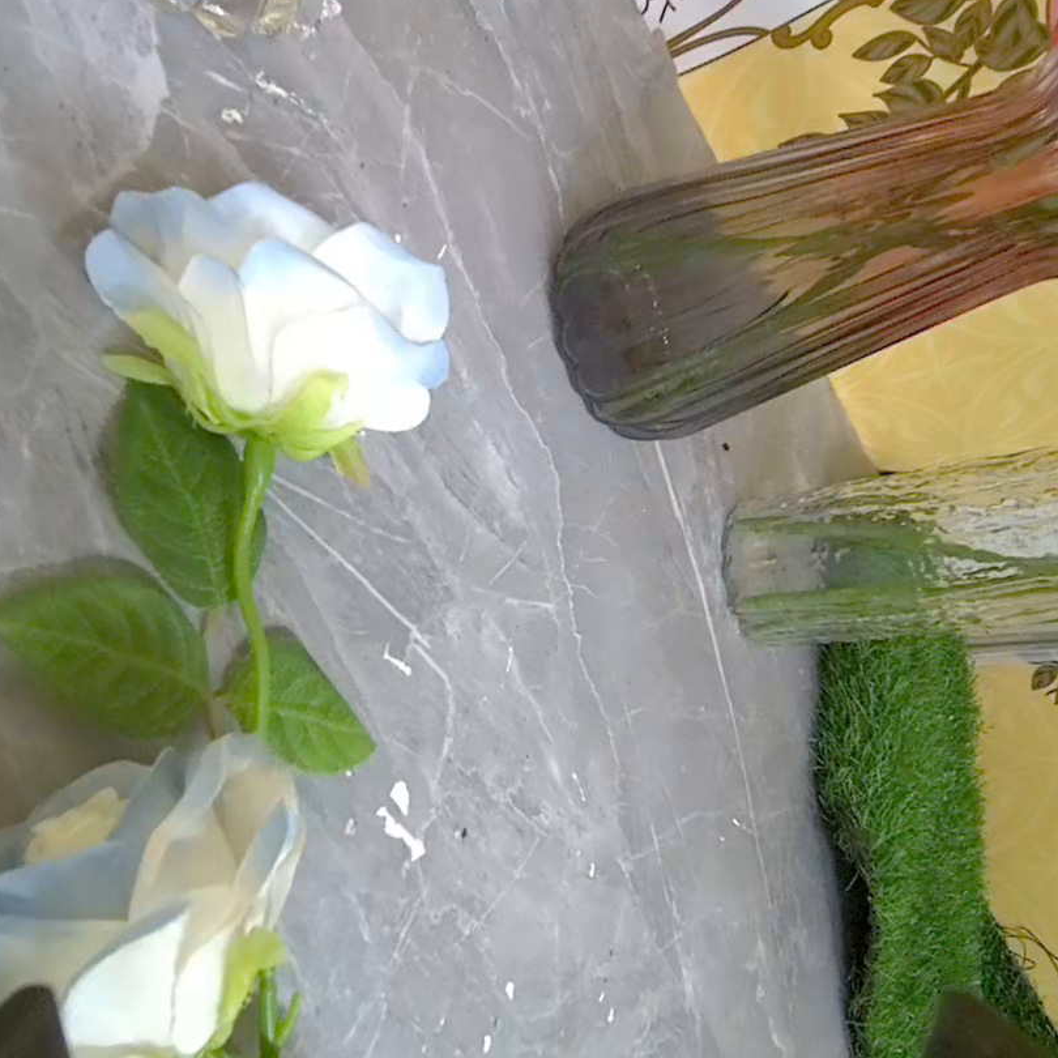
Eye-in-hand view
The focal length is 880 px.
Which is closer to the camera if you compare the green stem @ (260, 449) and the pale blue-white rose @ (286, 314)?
pale blue-white rose

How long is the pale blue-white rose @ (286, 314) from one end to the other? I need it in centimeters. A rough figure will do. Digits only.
9

